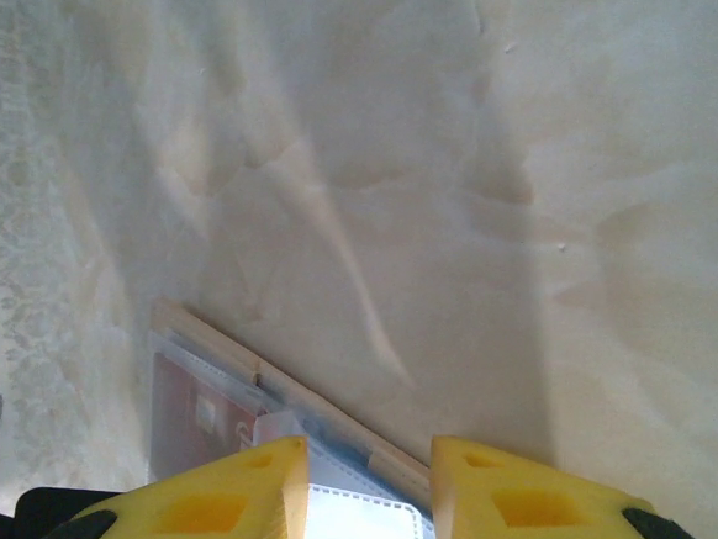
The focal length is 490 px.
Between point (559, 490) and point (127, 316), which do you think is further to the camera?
point (127, 316)

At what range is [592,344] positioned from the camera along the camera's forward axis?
7.8 cm

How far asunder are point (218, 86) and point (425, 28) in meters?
0.077

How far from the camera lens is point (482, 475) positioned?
72mm

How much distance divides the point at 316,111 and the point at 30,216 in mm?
276

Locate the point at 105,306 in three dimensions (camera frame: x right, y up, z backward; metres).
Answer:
(-0.119, -0.018, -0.229)

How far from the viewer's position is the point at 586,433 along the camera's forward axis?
0.259 feet

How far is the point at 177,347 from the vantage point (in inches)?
6.81

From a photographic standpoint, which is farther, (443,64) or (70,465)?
(70,465)

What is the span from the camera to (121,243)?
0.210m

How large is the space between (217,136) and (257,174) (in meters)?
0.024

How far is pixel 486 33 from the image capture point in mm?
87

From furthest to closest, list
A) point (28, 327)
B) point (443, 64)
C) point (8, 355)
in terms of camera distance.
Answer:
1. point (8, 355)
2. point (28, 327)
3. point (443, 64)

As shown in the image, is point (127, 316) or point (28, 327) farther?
point (28, 327)

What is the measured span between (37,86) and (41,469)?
25.8 cm

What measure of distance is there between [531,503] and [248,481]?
4.2 centimetres

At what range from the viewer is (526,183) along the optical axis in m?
0.083

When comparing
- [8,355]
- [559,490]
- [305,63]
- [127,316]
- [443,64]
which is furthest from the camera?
[8,355]

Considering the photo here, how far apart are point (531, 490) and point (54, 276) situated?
29.4 centimetres

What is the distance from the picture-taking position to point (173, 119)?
169mm

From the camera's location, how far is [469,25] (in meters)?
0.089

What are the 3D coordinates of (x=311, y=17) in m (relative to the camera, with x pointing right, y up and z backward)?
(-0.011, 0.061, -0.117)

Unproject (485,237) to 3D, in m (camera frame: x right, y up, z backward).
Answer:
(0.023, 0.006, -0.090)
